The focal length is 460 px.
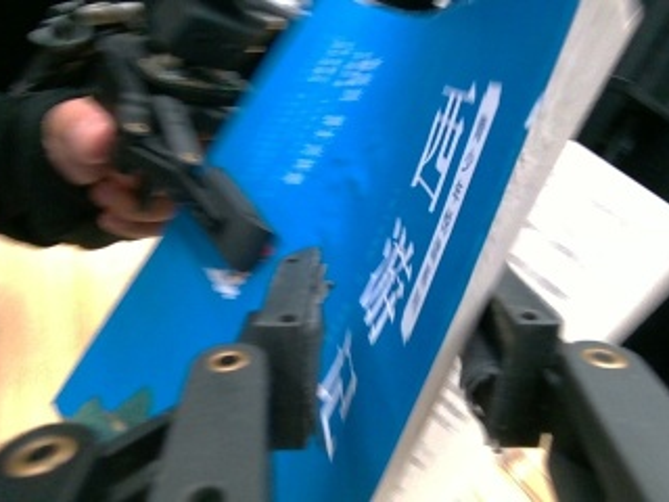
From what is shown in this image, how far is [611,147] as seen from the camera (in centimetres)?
194.2

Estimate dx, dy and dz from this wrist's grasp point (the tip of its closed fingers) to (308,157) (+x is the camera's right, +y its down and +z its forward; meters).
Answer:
(-0.022, -0.043, 0.064)

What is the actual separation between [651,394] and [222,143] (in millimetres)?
193

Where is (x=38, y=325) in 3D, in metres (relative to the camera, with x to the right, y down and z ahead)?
(-0.243, 0.061, 0.379)

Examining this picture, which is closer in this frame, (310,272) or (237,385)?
(237,385)

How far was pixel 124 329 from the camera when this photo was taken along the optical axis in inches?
8.19

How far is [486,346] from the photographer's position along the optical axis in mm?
78

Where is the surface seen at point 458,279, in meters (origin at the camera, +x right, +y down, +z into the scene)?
(0.021, 0.005, 0.075)

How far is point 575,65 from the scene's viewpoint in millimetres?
75

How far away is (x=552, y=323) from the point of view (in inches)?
2.75

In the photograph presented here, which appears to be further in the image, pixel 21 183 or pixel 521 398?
pixel 21 183

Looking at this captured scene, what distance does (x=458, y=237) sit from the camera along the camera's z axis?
9.3 cm

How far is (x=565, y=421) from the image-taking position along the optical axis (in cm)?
6.7

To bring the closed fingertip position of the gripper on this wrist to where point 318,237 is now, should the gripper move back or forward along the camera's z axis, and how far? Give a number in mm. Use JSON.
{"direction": "forward", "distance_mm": 47}

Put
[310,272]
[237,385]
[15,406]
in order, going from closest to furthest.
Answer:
[237,385]
[310,272]
[15,406]

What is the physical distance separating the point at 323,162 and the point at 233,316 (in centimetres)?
6.8

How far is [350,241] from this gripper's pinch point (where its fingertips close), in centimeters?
3.6

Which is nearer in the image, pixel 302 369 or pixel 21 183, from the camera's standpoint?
pixel 302 369

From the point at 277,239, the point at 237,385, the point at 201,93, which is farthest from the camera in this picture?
the point at 201,93

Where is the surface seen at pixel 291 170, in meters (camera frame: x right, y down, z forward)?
(-0.017, -0.032, 0.179)

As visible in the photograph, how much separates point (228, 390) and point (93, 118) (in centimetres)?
18.4

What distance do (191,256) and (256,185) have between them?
0.138 feet

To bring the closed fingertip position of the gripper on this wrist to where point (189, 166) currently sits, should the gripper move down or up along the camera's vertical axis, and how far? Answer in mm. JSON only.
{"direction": "up", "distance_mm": 39}

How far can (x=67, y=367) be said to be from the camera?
354 mm

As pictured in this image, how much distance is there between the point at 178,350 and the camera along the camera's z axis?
0.185m

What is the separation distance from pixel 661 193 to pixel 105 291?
1996 mm

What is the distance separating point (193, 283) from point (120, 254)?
0.360m
